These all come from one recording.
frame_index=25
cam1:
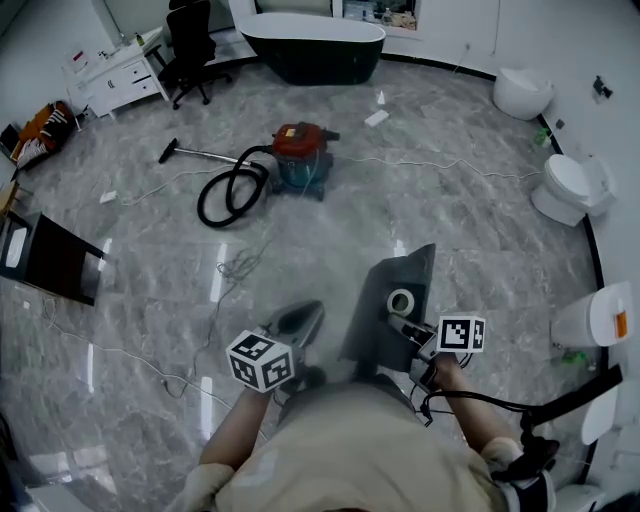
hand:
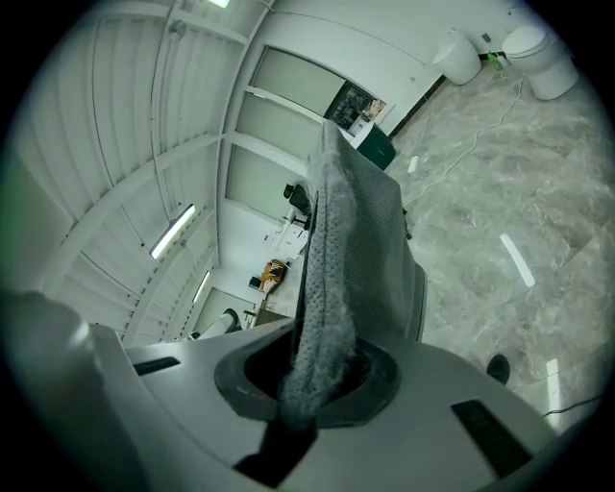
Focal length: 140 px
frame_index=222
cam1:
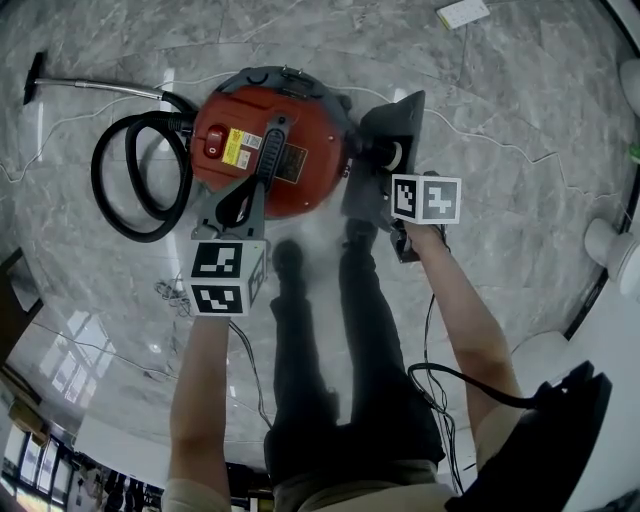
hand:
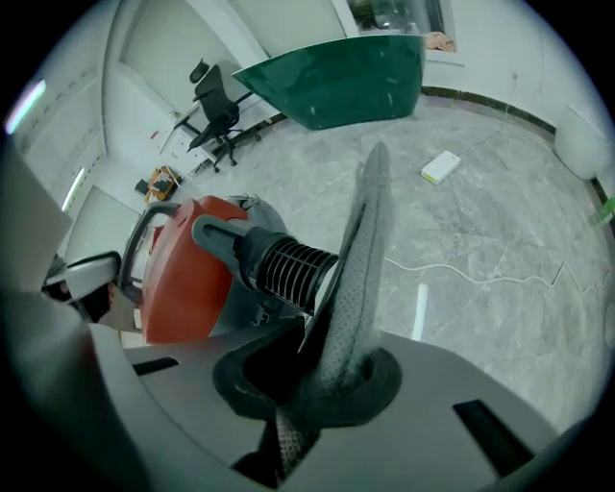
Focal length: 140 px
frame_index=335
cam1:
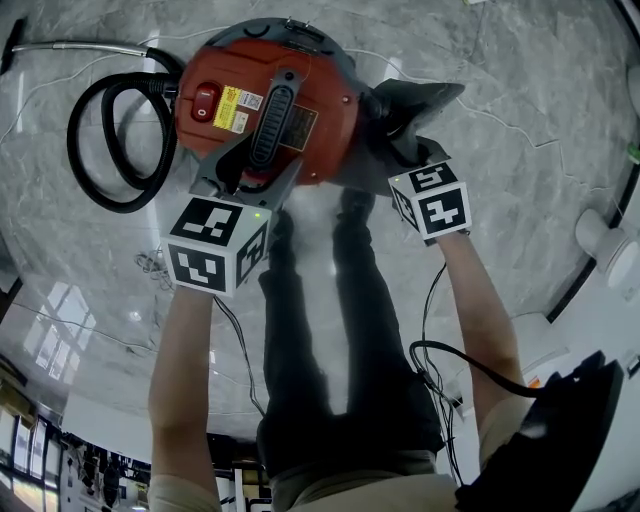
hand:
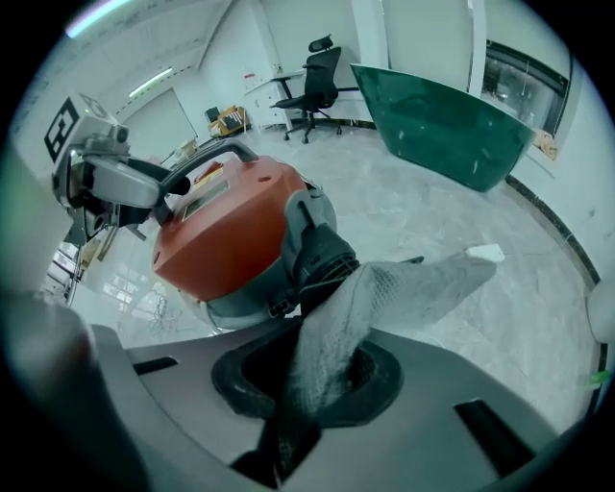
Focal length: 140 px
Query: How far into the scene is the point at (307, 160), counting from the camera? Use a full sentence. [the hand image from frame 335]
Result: The z-distance from the camera to the point at (307, 160) is 1.07 metres.
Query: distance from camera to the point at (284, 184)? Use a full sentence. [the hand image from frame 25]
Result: Along the camera's viewing axis, the point at (284, 184) is 3.10 metres out.
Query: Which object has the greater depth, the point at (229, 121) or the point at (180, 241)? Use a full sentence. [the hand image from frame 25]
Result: Ranking the point at (229, 121) and the point at (180, 241) by depth, the farther comes out as the point at (180, 241).
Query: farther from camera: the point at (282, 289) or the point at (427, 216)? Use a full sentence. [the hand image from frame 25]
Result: When the point at (282, 289) and the point at (427, 216) are compared by camera distance, the farther is the point at (282, 289).
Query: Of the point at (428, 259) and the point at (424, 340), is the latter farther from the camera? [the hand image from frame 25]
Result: no
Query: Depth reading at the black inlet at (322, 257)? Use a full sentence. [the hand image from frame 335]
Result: Relative to the camera, the black inlet at (322, 257) sits at a depth of 0.11 metres.
